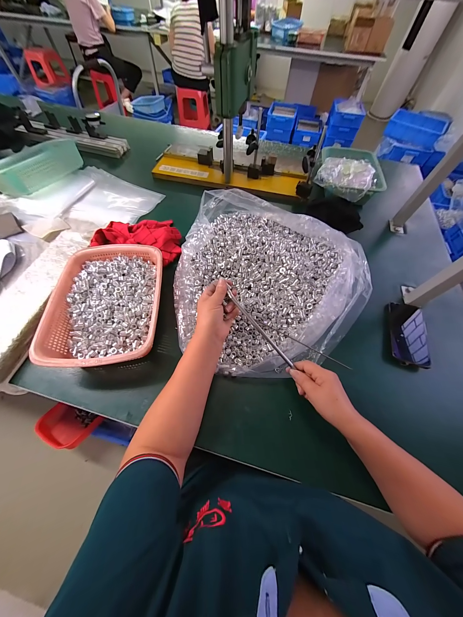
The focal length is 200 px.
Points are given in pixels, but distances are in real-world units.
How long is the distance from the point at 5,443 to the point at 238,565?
1.478m

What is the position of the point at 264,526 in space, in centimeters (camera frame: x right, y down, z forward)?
(3.5, 22.7, 21.2)

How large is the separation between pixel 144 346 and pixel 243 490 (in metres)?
0.269

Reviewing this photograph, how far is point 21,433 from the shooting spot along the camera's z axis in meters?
1.062

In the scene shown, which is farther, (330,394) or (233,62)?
(233,62)

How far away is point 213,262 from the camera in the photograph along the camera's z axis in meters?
0.526

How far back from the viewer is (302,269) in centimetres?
49.1

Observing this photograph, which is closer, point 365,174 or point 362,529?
point 362,529

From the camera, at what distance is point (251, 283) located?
20.62 inches

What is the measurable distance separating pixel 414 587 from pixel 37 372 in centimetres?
61.0

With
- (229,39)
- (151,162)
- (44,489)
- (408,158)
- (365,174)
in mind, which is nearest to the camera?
(229,39)

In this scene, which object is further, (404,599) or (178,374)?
(178,374)

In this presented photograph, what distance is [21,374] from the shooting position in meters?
0.414

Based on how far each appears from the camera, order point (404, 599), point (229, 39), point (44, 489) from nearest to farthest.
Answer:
point (404, 599), point (229, 39), point (44, 489)

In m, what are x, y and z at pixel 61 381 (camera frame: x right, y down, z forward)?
(-0.340, 0.145, 0.406)

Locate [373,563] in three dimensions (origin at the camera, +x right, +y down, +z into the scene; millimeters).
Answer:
(135, 244, 194)

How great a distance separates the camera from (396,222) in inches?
25.71

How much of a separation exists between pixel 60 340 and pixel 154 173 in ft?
2.195

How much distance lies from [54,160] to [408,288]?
3.695ft

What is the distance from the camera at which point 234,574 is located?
0.530ft

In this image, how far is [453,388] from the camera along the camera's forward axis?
422 millimetres

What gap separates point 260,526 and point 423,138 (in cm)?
221.4

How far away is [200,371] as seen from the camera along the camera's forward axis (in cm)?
34.9
